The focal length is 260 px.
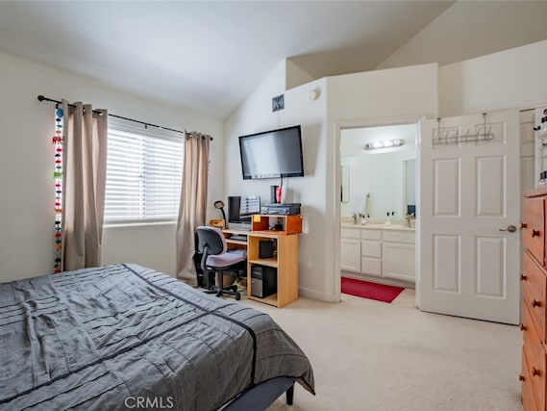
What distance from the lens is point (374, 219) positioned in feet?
14.5

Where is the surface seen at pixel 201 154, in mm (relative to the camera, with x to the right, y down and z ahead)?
(-1070, -749, 3731)

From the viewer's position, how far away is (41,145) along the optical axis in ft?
7.97

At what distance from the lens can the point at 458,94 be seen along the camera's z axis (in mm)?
2863

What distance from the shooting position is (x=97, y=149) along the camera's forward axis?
9.01 feet

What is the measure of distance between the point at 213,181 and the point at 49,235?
214 cm

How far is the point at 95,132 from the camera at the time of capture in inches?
108

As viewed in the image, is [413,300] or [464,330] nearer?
[464,330]

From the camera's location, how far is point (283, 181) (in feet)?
11.6

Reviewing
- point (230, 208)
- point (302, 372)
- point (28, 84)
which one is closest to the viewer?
point (302, 372)

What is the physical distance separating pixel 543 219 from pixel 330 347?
1626 mm

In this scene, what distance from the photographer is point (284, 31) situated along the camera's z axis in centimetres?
288

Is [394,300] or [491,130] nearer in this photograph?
[491,130]

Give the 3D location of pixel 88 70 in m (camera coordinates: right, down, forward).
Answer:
(-1.98, -1.44, 2.66)

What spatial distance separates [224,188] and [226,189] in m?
0.04

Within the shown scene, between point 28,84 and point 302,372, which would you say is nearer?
point 302,372

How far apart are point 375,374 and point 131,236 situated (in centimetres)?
289

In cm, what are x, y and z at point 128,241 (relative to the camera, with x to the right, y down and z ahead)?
(-179, 44, 307)

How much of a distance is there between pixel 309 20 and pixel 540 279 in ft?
9.66

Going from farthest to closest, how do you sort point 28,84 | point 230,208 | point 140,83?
point 230,208, point 140,83, point 28,84

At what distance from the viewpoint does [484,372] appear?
6.04 feet

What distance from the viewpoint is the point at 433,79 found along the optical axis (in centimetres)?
280

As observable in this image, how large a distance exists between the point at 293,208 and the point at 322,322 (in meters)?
1.29
